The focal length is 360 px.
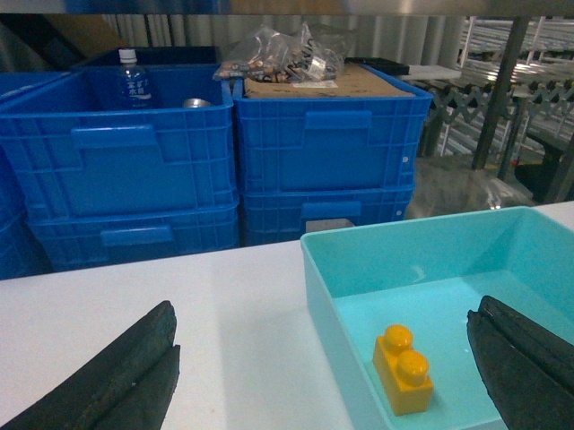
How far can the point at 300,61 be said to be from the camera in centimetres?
73.0

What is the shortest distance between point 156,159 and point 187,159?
43 mm

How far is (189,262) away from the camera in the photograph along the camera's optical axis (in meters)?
0.53

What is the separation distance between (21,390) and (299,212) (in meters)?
0.43

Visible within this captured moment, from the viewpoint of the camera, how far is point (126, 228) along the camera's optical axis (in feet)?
1.80

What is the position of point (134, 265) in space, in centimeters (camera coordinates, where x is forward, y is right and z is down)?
(51.9, -23.1, 5.9)

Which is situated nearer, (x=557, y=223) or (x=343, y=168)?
(x=557, y=223)

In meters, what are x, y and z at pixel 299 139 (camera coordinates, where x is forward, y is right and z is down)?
(0.575, 0.005, -0.135)

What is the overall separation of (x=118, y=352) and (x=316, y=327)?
1.136ft

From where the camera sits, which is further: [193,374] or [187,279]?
[187,279]

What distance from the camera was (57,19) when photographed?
111.8 centimetres

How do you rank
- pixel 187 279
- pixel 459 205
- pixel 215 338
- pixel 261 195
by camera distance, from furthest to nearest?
pixel 459 205, pixel 261 195, pixel 187 279, pixel 215 338

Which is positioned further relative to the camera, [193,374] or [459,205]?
[459,205]

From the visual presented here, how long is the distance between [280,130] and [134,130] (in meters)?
0.21

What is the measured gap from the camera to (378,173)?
628 mm

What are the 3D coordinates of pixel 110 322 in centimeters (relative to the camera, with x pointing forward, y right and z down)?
(42.8, -21.9, 11.7)

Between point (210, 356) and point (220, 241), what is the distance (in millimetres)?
246

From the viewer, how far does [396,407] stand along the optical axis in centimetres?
31.5

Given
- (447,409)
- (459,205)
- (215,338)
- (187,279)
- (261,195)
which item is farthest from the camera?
(459,205)

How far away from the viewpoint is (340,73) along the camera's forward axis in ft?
2.60

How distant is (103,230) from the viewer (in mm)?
545

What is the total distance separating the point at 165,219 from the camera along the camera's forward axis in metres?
0.56

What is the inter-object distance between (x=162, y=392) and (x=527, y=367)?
3.39 inches
